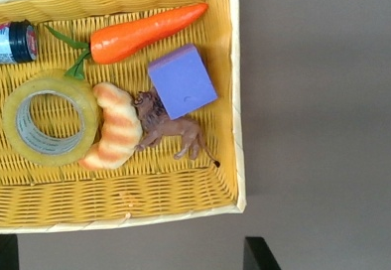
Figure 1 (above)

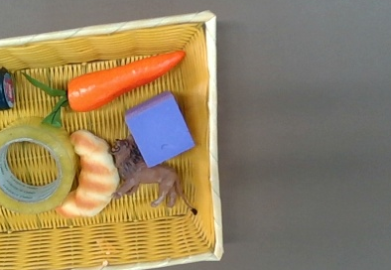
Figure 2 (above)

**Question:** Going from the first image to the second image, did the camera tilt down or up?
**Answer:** up

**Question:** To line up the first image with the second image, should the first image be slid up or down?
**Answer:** down

